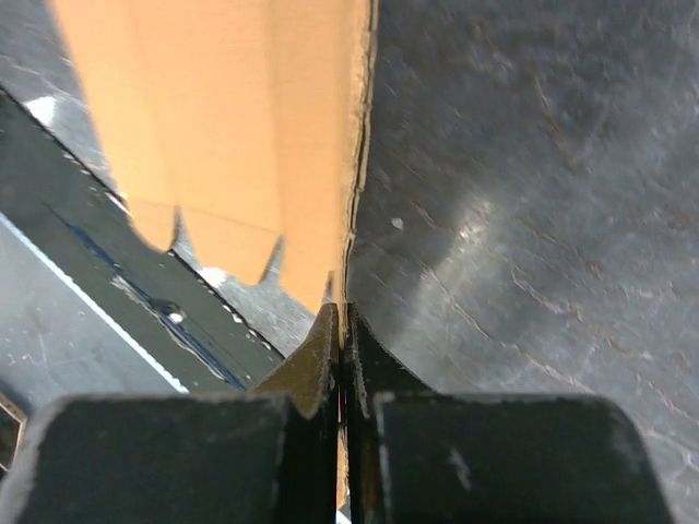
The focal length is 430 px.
**Question:** Compute the depth of the spot at pixel column 597, row 253 in camera coordinates.
**Answer:** I'd estimate 224 mm.

**Question:** Estimate the depth separation of the sheet near column 218, row 131 relative to the spot at pixel column 306, row 15.
**Answer:** Something like 44 mm.

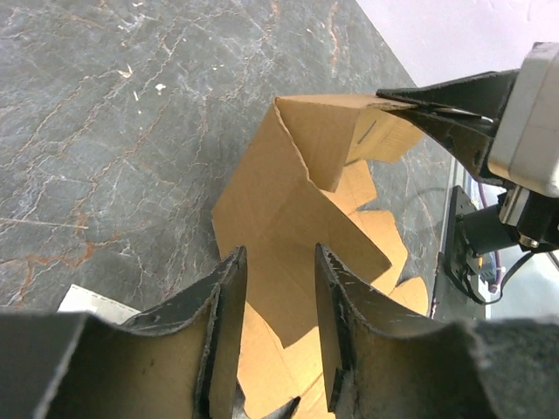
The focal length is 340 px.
**Question:** Compute the depth of the white card near column 96, row 304 in camera coordinates.
**Answer:** I'd estimate 175 mm.

**Question:** Estimate the depth separation of the spot at pixel column 74, row 44 relative to the sheet near column 288, row 201.
**Answer:** Something like 58 mm.

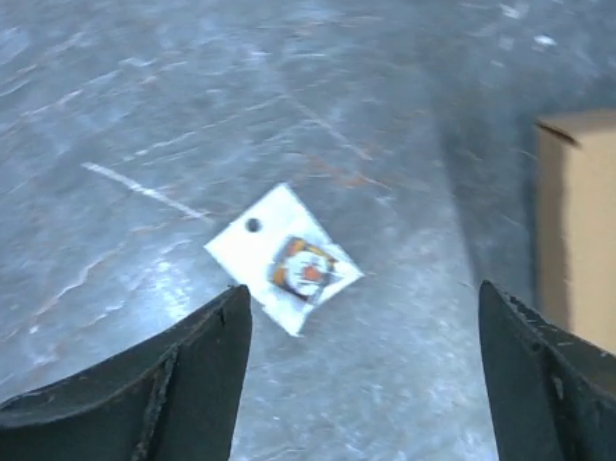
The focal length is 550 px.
**Question:** Compute the depth of the spot at pixel column 98, row 99 in camera coordinates.
**Answer:** I'd estimate 286 mm.

**Question:** Estimate the depth separation of the spot at pixel column 211, row 7 relative to the spot at pixel column 551, row 390.
**Answer:** Something like 202 mm.

